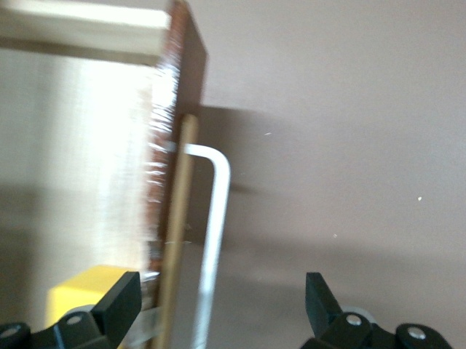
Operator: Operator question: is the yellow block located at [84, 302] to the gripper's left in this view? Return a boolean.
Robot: True
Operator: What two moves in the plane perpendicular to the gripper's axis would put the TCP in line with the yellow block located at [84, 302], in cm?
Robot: 9.0 to the left, 2.4 down
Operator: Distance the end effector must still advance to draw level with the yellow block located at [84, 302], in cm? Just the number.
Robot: 2.1
